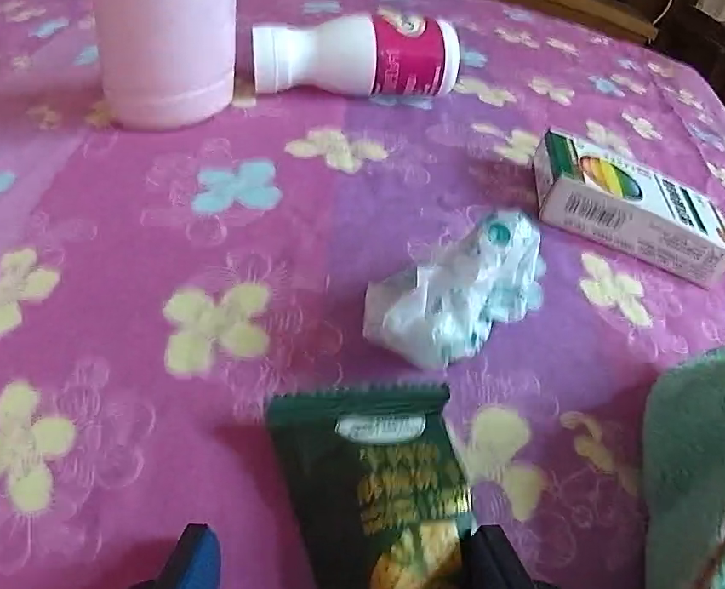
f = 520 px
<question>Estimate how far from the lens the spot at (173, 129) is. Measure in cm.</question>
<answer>23.8 centimeters</answer>
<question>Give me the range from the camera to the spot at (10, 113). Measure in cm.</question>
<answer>24.7 centimeters</answer>
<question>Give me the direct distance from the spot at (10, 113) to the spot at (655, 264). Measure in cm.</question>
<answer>36.0 centimeters</answer>
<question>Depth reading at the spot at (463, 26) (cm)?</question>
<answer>43.9 centimeters</answer>
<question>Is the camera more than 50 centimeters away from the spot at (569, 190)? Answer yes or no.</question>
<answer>No</answer>
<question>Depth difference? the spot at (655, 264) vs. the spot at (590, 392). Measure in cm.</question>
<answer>6.0 centimeters</answer>
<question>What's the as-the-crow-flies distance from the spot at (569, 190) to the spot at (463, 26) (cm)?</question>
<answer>30.4 centimeters</answer>
